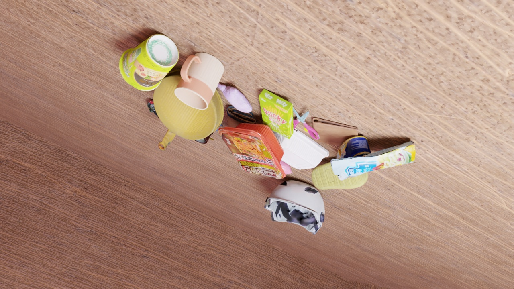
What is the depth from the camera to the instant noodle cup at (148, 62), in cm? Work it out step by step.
Opposite edges: (167, 36), (128, 84)
Physical span across the view ≈ 14.4 cm
Apparent span = √((167 − 128)² + (84 − 36)²) = 62 px
Focal length ≈ 370 px
Distance from the camera = focal length × physical span ÷ apparent span = 370 × 14.4 ÷ 62 = 85.9 cm
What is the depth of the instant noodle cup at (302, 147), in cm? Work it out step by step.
Opposite edges: (274, 133), (319, 163)
Physical span across the view ≈ 15.9 cm
Apparent span = √((319 − 274)² + (163 − 133)²) = 54 px
Distance from the camera = focal length × physical span ÷ apparent span = 370 × 15.9 ÷ 54 = 108.9 cm
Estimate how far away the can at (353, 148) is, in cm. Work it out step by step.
Opposite edges: (336, 157), (370, 151)
Physical span across the view ≈ 9.1 cm
Apparent span = √((370 − 336)² + (157 − 151)²) = 35 px
Distance from the camera = focal length × physical span ÷ apparent span = 370 × 9.1 ÷ 35 = 96.2 cm
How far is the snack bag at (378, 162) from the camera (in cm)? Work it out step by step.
Opposite edges: (332, 171), (415, 152)
Physical span across the view ≈ 20.3 cm
Apparent span = √((415 − 332)² + (171 − 152)²) = 85 px
Distance from the camera = focal length × physical span ÷ apparent span = 370 × 20.3 ÷ 85 = 88.4 cm
